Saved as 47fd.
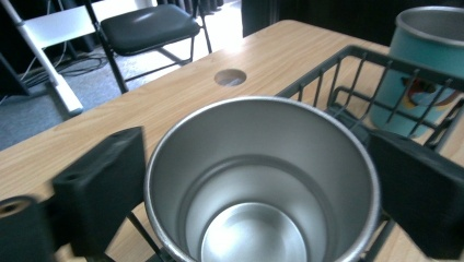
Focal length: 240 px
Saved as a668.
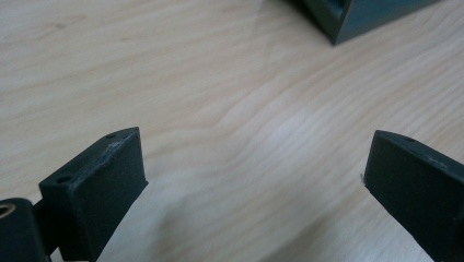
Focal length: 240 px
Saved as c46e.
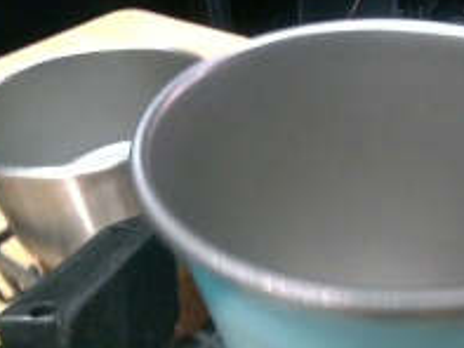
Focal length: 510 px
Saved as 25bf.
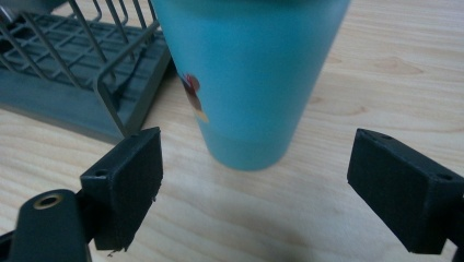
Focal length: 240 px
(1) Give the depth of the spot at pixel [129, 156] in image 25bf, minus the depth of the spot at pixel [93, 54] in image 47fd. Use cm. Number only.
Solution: -173.2
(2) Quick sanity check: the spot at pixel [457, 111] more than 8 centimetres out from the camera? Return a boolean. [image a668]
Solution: true
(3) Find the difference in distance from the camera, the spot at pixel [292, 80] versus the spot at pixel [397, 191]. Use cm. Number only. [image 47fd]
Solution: 27.6
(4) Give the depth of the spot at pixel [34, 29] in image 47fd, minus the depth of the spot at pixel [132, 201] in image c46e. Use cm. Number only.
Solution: 110.1
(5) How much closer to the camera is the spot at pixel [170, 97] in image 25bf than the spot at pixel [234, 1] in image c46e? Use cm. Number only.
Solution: 136.5
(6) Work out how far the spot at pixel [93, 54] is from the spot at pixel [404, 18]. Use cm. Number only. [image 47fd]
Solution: 205.1
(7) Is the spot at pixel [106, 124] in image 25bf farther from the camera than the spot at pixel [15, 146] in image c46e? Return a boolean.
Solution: false
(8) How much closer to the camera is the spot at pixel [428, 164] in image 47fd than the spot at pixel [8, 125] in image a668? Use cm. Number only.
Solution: 7.6
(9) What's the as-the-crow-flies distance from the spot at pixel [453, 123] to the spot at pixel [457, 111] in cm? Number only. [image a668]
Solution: 1.3
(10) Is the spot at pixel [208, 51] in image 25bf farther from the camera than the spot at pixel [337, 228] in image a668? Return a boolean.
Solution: false
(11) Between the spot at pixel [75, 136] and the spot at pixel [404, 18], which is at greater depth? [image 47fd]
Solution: spot at pixel [75, 136]
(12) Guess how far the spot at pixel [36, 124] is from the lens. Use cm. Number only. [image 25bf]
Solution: 18.5
